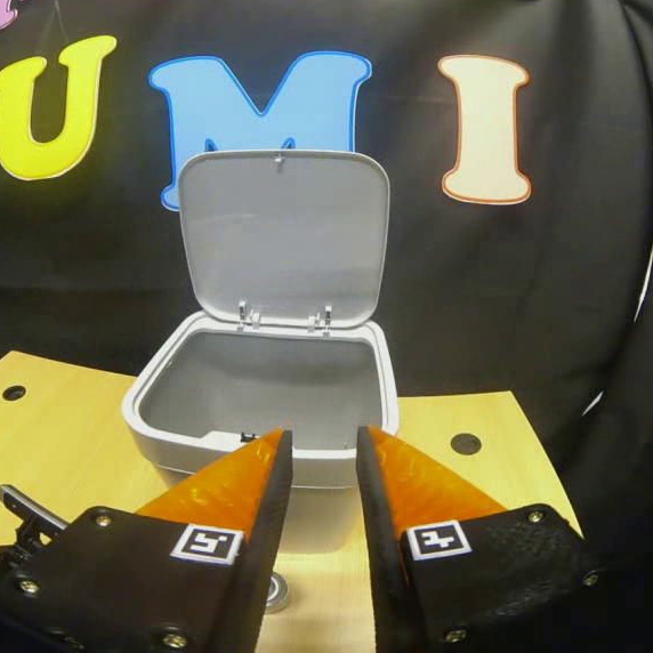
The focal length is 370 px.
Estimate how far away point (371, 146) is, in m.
0.539
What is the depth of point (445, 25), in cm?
45.9
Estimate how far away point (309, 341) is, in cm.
38.2
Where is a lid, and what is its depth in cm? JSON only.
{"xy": [284, 208], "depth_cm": 31.9}
